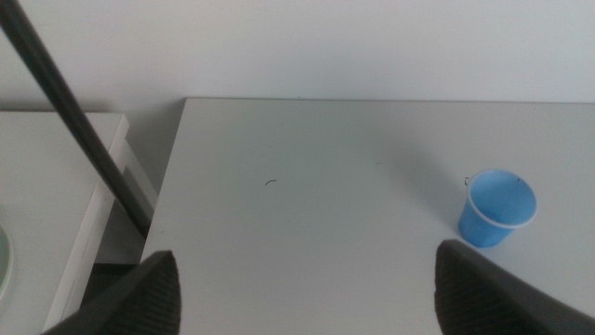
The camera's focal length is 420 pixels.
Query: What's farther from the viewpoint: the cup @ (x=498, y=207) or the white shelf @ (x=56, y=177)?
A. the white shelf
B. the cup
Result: A. the white shelf
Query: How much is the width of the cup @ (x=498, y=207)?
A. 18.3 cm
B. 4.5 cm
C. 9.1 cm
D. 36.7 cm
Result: C. 9.1 cm
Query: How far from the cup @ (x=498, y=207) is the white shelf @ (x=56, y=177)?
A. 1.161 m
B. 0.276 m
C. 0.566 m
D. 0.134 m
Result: C. 0.566 m
